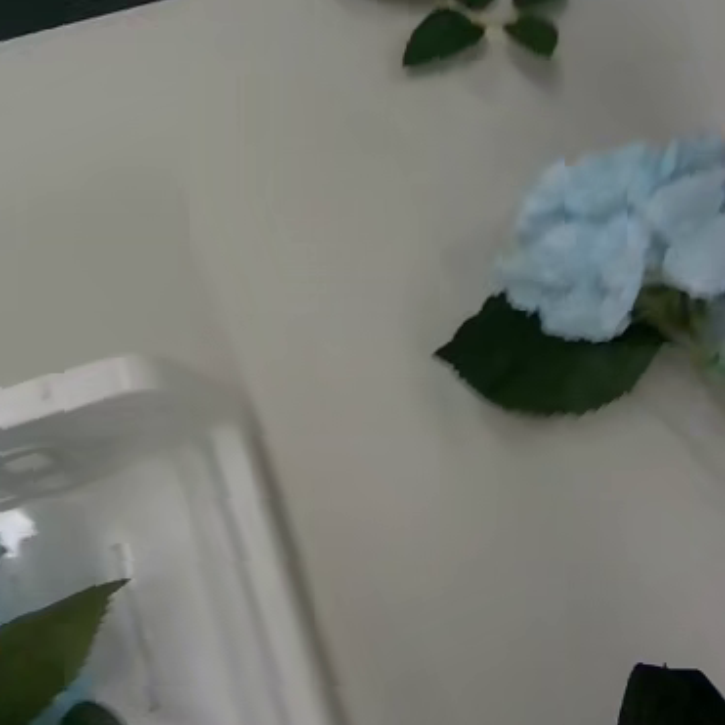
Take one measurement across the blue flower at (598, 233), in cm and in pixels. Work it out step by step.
Real size ≈ 10.0 cm
Endpoints: (534, 311), (674, 143)
Size in the image = √((674 - 534)² + (311 - 143)²) = 219 px
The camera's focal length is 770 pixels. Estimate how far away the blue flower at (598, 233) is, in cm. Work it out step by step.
Depth = focal length × real size / size in the image = 770 × 10.0 / 219 = 35.2 cm
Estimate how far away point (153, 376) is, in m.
0.290
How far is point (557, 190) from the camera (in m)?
0.368
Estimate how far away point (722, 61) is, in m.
0.469
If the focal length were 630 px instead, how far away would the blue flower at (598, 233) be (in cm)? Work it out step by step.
Depth = focal length × real size / size in the image = 630 × 10.0 / 219 = 28.8 cm
